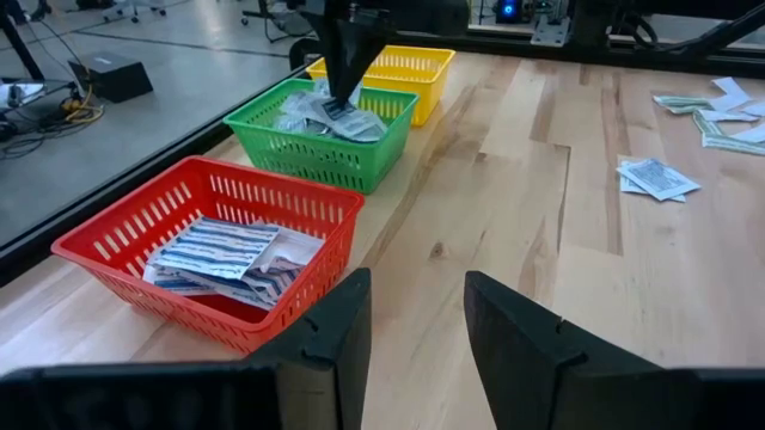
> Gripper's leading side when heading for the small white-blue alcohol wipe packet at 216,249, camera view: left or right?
left
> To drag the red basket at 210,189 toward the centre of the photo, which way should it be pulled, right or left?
right
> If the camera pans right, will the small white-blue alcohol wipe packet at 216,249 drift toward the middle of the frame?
no
